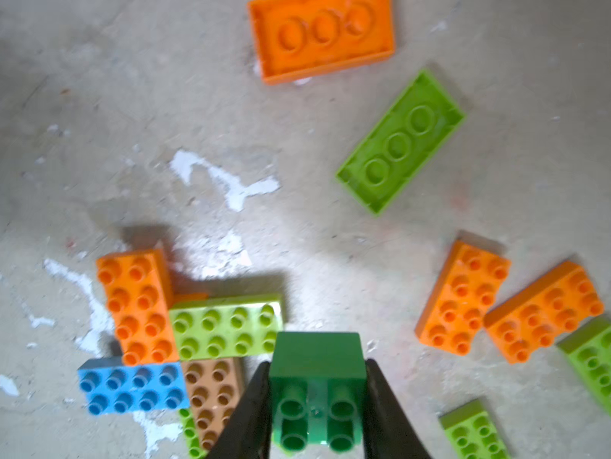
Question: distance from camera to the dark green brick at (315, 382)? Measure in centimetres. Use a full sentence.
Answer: In this image, the depth of the dark green brick at (315, 382) is roughly 8.2 cm.

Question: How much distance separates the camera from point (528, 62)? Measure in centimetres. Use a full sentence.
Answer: The z-distance from the camera to point (528, 62) is 13.0 cm.

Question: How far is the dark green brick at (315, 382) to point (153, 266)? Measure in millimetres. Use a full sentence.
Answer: The straight-line distance between the dark green brick at (315, 382) and point (153, 266) is 108 mm.

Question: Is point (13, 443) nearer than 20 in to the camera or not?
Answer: yes

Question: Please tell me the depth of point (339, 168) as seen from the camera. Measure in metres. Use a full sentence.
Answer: Point (339, 168) has a depth from the camera of 0.133 m.

